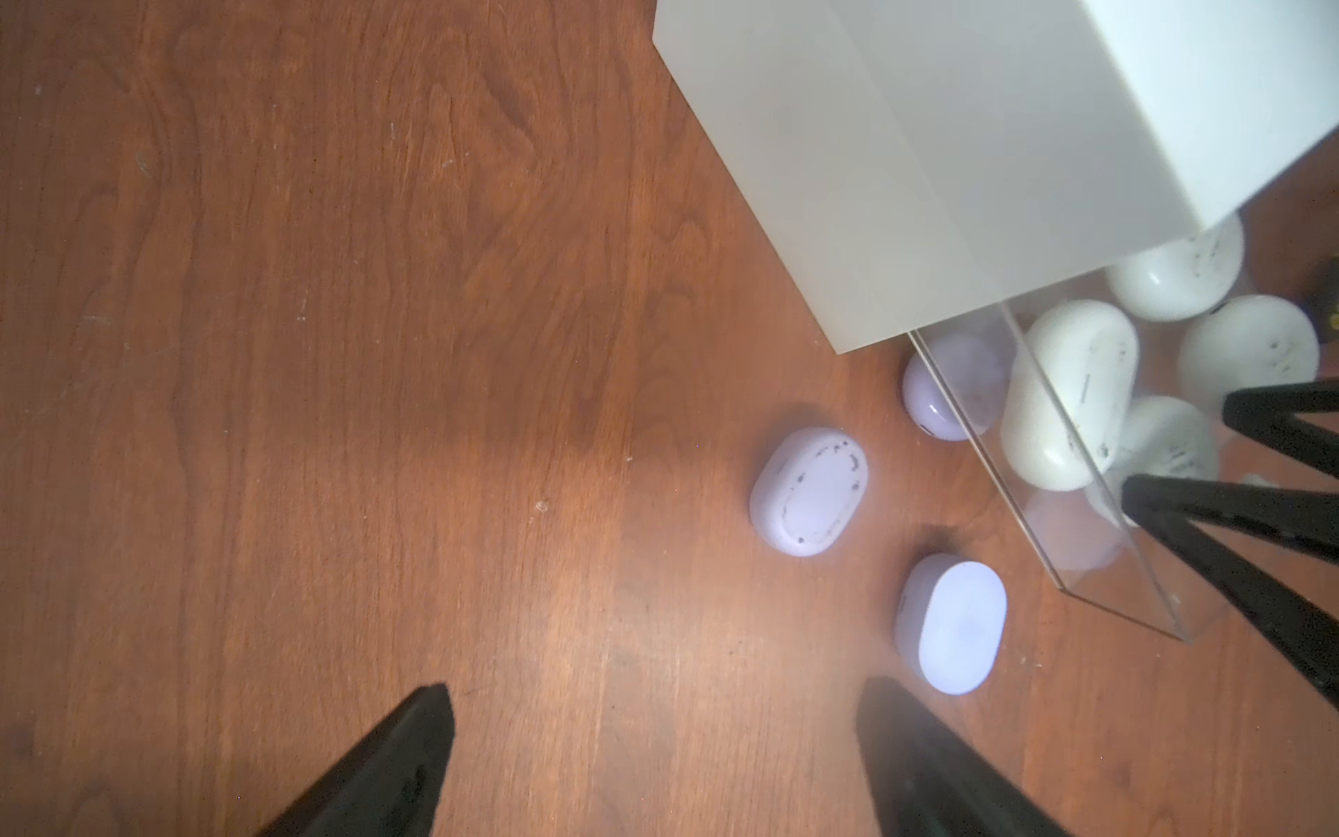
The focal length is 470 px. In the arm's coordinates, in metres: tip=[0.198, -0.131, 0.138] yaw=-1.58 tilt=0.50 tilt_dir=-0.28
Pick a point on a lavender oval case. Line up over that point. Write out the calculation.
Lavender oval case: at (806, 498)
Spot straight below the gripper: (623, 542)
Error right in the picture ≈ 0.079 m
Error up in the picture ≈ 0.021 m
Picture right, in the arm's axes = (cos(yaw), sin(yaw)) = (cos(-1.58), sin(-1.58)) = (-0.009, -1.000)
Picture up, in the arm's axes = (-sin(yaw), cos(yaw)) = (1.000, -0.009)
Move = error right × picture right + error up × picture up = 0.079 × (-0.009, -1.000) + 0.021 × (1.000, -0.009) = (0.020, -0.079) m
New position = tip + move = (0.198, -0.131) + (0.020, -0.079) = (0.218, -0.210) m
Length of the move = √(0.020² + (-0.079)²) = 0.081 m
Already lined up (within 0.02 m)? 0.081 ≥ 0.02, so no
